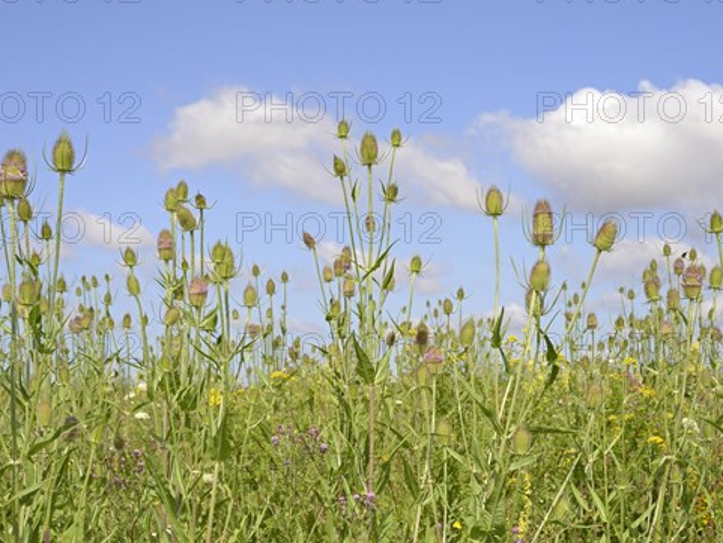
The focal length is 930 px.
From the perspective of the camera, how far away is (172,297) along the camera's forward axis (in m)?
3.29

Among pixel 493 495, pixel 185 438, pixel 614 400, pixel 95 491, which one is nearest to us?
pixel 493 495

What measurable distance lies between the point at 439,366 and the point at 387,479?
536 mm

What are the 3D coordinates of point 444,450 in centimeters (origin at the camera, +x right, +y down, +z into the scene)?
(28, 60, 312)

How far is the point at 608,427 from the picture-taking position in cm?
475

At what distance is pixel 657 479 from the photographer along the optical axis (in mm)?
4222

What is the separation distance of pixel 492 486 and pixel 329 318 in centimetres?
144

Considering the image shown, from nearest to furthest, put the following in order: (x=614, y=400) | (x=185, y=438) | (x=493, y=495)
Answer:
1. (x=493, y=495)
2. (x=185, y=438)
3. (x=614, y=400)

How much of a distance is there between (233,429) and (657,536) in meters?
3.14

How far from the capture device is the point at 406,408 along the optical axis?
17.0 ft

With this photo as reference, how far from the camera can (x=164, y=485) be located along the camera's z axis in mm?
2909

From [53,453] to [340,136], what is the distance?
171 cm

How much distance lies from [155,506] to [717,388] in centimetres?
246

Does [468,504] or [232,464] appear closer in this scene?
[468,504]

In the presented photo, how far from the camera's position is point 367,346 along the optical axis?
331 cm

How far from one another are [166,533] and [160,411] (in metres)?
0.73

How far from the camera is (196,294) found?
10.6 feet

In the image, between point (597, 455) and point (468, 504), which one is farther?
point (597, 455)

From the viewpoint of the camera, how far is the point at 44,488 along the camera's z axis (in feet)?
9.04

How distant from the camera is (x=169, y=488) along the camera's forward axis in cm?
288

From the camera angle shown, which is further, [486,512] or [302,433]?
[302,433]

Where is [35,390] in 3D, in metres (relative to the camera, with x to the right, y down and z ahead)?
(-0.92, 0.33, 2.64)

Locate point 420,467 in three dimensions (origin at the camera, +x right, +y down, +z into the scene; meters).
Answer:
(0.23, 0.77, 3.68)
